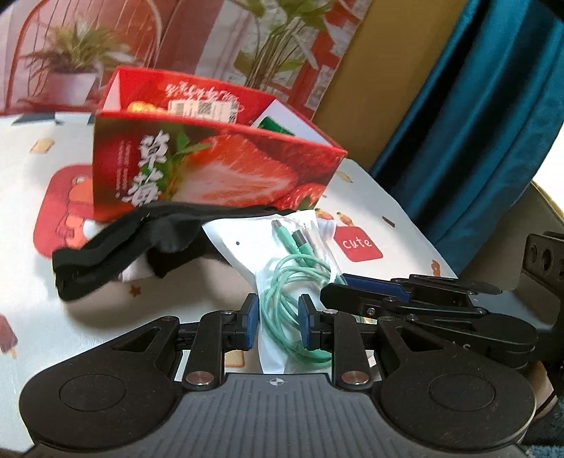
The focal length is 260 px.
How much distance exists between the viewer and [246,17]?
1.578 ft

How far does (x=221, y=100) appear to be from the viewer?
402 millimetres

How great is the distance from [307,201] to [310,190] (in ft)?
0.063

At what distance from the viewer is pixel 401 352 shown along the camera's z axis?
0.066m

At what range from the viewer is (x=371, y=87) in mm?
719

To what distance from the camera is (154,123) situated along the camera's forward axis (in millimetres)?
180

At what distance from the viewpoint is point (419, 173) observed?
647 mm

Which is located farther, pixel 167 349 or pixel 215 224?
pixel 215 224

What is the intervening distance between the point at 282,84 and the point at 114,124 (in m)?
0.642

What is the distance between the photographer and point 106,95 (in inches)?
6.94

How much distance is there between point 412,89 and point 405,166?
281 mm

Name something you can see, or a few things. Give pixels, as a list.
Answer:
- cable bag (282, 282)

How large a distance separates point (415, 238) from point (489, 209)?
20.3cm

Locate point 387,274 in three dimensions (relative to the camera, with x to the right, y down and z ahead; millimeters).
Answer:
(175, 56, 389)

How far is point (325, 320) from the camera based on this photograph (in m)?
0.106

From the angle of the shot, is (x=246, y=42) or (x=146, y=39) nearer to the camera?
(x=146, y=39)

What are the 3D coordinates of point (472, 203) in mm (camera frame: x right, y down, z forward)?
(468, -85, 496)

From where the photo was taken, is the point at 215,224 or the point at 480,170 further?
the point at 480,170
